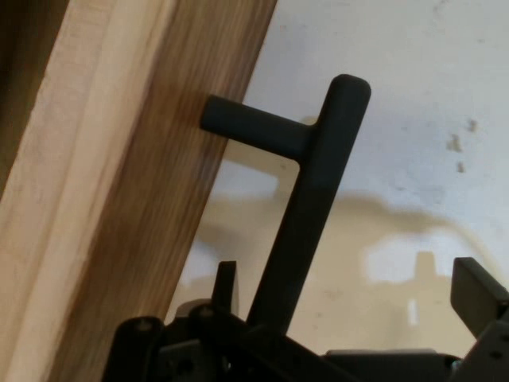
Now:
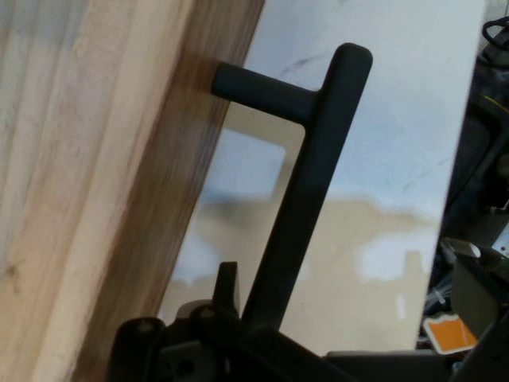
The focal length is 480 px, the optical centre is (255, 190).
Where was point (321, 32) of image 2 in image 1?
out of view
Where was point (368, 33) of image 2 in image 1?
out of view
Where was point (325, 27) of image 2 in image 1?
out of view
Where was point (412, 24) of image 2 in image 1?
out of view
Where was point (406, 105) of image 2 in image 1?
out of view
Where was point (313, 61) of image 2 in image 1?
out of view
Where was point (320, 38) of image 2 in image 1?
out of view
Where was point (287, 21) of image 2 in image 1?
out of view
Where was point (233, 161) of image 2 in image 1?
out of view
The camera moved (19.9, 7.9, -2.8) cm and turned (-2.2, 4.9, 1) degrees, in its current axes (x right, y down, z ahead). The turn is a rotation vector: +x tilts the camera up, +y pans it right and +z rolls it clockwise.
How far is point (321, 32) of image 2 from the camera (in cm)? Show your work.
In image 1: out of view, so can't triangulate
Estimated depth ≈ 25.0 cm
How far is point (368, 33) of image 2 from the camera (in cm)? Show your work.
In image 1: out of view, so can't triangulate
Estimated depth ≈ 24.8 cm
